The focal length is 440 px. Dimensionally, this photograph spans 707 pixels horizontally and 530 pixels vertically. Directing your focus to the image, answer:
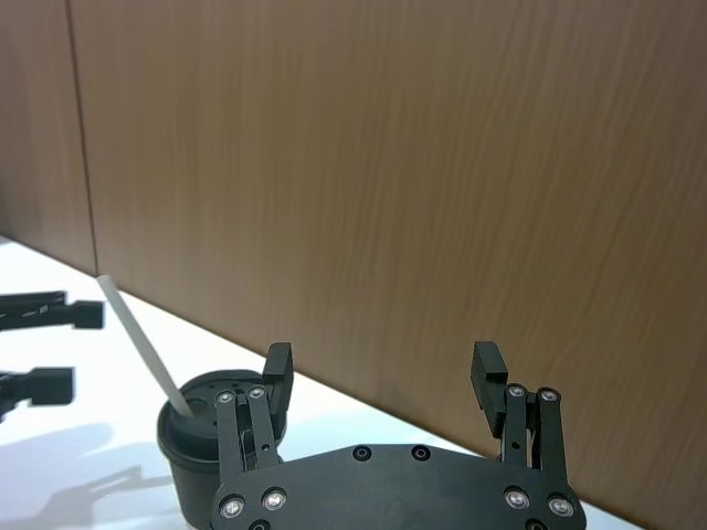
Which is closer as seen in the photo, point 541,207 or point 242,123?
point 541,207

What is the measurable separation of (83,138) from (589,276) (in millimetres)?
541

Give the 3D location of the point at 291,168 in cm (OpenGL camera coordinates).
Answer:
(-5.6, 8.5, -38.0)

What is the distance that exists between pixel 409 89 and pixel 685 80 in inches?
6.39

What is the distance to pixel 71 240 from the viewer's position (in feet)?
1.892

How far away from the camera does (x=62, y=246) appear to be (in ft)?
1.946

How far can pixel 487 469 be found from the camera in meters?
0.114

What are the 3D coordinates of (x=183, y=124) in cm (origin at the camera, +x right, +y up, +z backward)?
(-16.8, 13.8, -42.2)

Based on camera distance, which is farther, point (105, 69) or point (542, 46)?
point (105, 69)

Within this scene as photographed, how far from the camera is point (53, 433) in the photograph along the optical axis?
0.372 metres

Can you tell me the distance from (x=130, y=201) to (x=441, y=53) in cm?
38.8

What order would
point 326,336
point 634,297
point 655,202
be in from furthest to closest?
1. point 326,336
2. point 634,297
3. point 655,202

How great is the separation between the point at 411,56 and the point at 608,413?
0.299 metres

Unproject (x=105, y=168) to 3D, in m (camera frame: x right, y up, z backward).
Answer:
(-0.291, 0.113, -0.502)

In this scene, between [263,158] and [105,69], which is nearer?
[263,158]

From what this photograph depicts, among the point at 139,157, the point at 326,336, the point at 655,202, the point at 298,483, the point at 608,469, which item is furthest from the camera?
the point at 139,157

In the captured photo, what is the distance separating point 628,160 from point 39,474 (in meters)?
0.479

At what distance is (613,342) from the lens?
11.94 inches

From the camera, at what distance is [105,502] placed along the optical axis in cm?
32.7

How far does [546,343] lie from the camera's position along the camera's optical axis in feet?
1.071

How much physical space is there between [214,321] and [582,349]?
37.9 cm

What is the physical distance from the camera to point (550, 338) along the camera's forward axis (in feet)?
1.062

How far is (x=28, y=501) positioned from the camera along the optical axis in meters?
0.318
